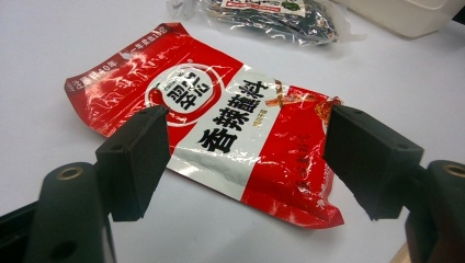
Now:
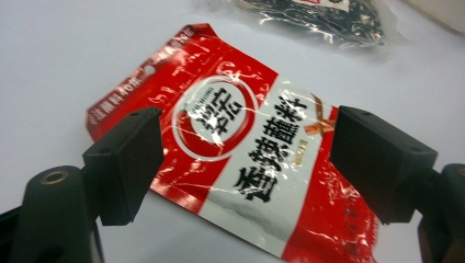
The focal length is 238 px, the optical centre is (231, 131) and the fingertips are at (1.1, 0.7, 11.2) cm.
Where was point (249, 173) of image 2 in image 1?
[212, 133]
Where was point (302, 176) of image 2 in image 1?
[260, 134]
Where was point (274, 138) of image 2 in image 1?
[237, 108]
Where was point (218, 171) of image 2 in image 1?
[185, 133]
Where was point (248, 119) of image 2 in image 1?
[214, 96]
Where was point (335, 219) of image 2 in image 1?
[288, 164]
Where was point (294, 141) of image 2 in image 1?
[255, 111]
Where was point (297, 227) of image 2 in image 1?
[254, 171]
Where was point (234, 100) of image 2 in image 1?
[202, 82]
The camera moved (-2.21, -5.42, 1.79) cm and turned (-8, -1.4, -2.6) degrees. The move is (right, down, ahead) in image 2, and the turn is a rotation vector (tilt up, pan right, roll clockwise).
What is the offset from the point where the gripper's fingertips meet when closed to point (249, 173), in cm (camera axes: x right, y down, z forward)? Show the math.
In image 1: (212, 133)
Lens distortion: small
Without the rotation = (212, 133) rotated by (8, 1.4, 2.6) degrees = (218, 99)
Disparity in y = 99 - 173 = -74 px
Pixels from centre = 99 - 131 = -32 px
Depth = (focal length · move down - pixels from centre · move ahead) / disparity = (238 · (-5.42) - (-32) · 1.79) / (-74) = (-1289.96 - (-57.28)) / (-74) = -1232.68 / (-74) = 16.7 cm
Right of the camera = (x - centre x) · depth / focal length = (249 - 231) · 16.7 / 238 = 1.3 cm
Down from the camera = (y - centre y) · depth / focal length = (173 - 131) · 16.7 / 238 = 2.9 cm
Offset = (right, down, depth) - fingertips = (1.3, 2.9, 16.7) - (1.1, 0.7, 11.2) = (0.2, 2.2, 5.5) cm
Between the fingers? no
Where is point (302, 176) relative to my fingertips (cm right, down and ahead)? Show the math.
In image 1: (260, 134)
Lens distortion: small
Without the rotation = (260, 134) rotated by (8, 1.4, 2.6) degrees = (267, 102)
Disparity in y = 102 - 176 = -74 px
Pixels from centre = 102 - 131 = -29 px
Depth = (focal length · move down - pixels from centre · move ahead) / disparity = (238 · (-5.42) - (-29) · 1.79) / (-74) = (-1289.96 - (-51.91)) / (-74) = -1238.05 / (-74) = 16.7 cm
Right of the camera = (x - centre x) · depth / focal length = (302 - 231) · 16.7 / 238 = 5.0 cm
Down from the camera = (y - centre y) · depth / focal length = (176 - 131) · 16.7 / 238 = 3.2 cm
Offset = (right, down, depth) - fingertips = (5.0, 3.2, 16.7) - (1.1, 0.7, 11.2) = (3.9, 2.5, 5.5) cm
Between the fingers? no
